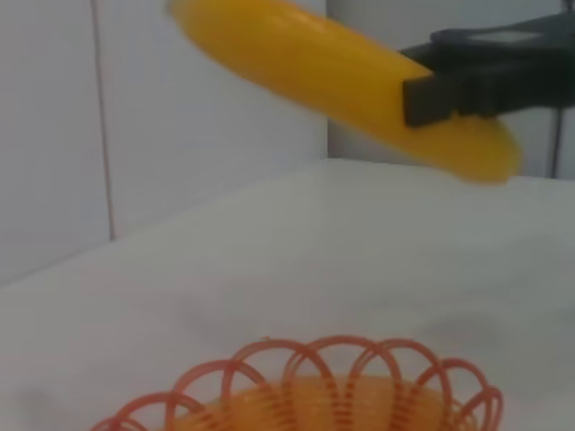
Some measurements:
**Is the spot at pixel (372,169) nearer than 200cm to the camera or not? Answer yes or no.**
yes

**I wonder if the spot at pixel (544,0) is further away from the camera than the spot at pixel (171,175). Answer yes or no.**
yes

**Depth difference? the spot at pixel (205,144) vs. the spot at pixel (48,277). Use cm. Round it.**
19

**Need to know if the spot at pixel (405,231) is further from the camera than the spot at pixel (354,320). Answer yes or no.**
yes

**how far is the spot at pixel (205,144) from the spot at pixel (405,231) in real life
Use cm. Round it.**
21

